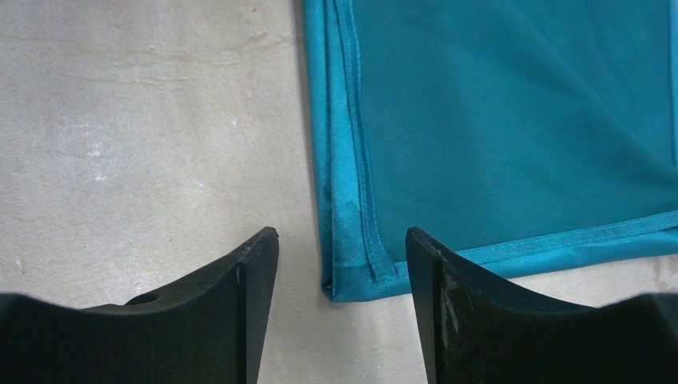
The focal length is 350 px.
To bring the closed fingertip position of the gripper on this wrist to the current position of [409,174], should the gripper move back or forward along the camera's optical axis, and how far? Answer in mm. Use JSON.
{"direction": "forward", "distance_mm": 25}

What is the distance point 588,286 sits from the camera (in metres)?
0.207

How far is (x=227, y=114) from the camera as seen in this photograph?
15.8 cm

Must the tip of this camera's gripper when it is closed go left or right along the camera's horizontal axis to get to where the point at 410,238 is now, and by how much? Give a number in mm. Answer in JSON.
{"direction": "right", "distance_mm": 29}

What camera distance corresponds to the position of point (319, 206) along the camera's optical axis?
0.165 m

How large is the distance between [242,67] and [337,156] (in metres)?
0.060

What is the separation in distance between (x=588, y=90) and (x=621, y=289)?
0.124 m

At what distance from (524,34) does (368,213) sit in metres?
0.134

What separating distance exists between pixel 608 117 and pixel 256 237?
0.216 m

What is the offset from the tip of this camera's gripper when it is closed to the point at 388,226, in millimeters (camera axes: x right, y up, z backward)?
(23, 1, -22)

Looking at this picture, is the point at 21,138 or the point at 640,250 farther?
the point at 640,250

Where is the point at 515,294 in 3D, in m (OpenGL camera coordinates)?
(0.038, -0.021, -0.076)

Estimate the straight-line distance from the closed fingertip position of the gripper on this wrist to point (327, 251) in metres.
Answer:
0.021

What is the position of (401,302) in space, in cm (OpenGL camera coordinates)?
(2.9, -5.3, -17.9)

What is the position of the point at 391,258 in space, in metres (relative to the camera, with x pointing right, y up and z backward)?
(0.023, -0.030, -0.172)

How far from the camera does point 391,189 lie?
17.2 centimetres

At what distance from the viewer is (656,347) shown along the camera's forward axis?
0.114 ft

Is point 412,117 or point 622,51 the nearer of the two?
point 412,117

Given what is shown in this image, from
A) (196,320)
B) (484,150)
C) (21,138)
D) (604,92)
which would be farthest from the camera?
(604,92)

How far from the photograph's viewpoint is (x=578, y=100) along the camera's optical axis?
201 mm

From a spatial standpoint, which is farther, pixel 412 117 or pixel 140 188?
pixel 412 117

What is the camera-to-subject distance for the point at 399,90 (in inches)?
6.77

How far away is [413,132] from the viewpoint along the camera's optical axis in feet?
0.573

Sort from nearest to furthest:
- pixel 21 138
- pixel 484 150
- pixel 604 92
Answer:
pixel 21 138 < pixel 484 150 < pixel 604 92

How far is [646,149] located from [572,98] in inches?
2.44

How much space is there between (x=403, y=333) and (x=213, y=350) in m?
0.123

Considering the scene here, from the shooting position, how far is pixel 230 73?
15.8 cm
